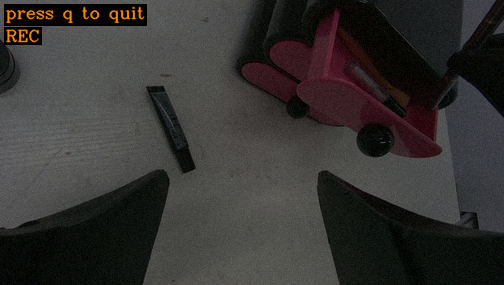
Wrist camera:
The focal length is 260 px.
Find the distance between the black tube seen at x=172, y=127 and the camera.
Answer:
268 mm
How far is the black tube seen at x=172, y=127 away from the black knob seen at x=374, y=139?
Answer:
195 mm
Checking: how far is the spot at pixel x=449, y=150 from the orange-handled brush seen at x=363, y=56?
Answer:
587 mm
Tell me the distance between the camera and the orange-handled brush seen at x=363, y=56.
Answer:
246 mm
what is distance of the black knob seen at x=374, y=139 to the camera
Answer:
219 mm
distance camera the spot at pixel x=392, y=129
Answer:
226 mm
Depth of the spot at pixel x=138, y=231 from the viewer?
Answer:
110 mm
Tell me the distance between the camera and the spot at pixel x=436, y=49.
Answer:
236 mm
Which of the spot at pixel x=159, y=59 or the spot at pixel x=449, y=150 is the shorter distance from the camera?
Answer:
the spot at pixel x=159, y=59
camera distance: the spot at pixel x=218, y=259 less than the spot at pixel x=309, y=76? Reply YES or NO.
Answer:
NO
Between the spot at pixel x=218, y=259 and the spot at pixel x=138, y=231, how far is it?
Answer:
216 mm
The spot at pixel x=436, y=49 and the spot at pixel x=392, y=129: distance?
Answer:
89 mm
